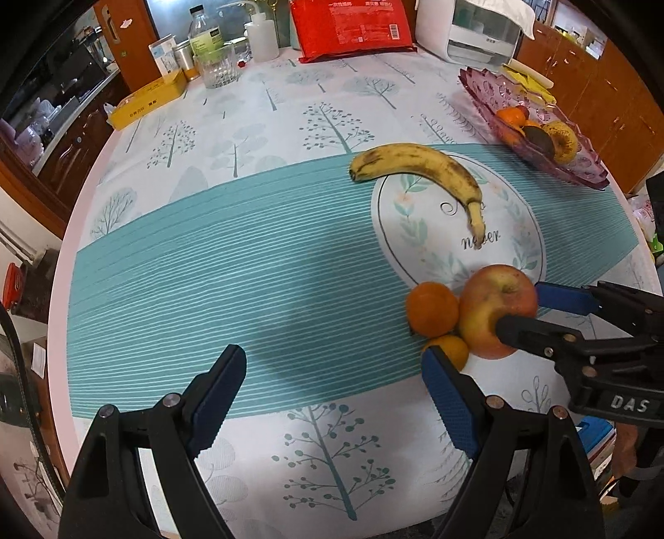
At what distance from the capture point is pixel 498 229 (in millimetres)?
218

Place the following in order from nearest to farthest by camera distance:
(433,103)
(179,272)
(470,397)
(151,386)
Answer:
(470,397) < (151,386) < (179,272) < (433,103)

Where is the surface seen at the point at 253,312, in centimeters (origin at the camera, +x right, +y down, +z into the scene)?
(-6.1, 2.5, 19.5)

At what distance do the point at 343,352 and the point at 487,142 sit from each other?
340mm

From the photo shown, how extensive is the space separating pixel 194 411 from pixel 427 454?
0.554ft

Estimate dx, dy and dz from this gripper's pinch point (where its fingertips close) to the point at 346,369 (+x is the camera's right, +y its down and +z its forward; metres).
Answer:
(0.012, 0.030, 0.047)

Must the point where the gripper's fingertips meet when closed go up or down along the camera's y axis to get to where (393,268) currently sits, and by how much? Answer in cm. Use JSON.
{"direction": "up", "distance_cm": 4.5}

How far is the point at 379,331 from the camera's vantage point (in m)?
0.187

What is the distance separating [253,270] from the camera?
0.208 m

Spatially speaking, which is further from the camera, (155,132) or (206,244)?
(155,132)

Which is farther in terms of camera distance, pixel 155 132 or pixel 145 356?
pixel 155 132

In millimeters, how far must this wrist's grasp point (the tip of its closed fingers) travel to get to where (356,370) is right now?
59

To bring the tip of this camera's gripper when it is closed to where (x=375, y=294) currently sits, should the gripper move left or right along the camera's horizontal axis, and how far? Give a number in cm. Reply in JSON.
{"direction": "right", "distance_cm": 3.6}

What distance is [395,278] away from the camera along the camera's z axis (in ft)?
0.664

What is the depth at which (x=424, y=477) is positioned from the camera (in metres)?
0.143

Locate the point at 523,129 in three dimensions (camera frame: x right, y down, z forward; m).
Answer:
(0.271, -0.212, 0.232)

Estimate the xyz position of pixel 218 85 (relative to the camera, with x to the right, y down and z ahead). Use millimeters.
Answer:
(-219, -383, 354)

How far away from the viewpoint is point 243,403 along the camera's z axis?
0.556 ft

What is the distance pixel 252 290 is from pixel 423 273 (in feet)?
0.466

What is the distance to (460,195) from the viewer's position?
8.45 inches

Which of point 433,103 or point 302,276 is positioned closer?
point 302,276

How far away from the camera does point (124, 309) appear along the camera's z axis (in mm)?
198

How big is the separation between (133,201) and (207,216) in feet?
0.468

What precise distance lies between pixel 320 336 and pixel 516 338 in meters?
0.134

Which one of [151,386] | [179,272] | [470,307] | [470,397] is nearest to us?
[470,397]

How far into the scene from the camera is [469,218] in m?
0.222

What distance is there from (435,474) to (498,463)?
0.484ft
